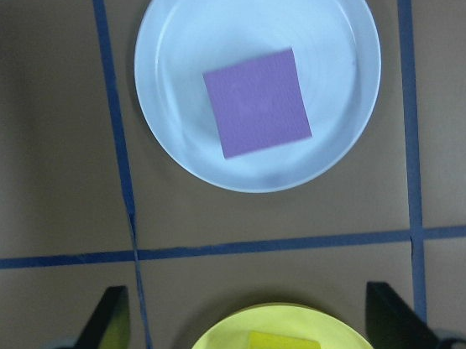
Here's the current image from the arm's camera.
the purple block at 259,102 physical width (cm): 7.1
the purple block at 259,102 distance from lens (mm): 314
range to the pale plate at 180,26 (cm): 31.6
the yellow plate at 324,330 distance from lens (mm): 341
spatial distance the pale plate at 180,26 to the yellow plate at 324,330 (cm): 28.9
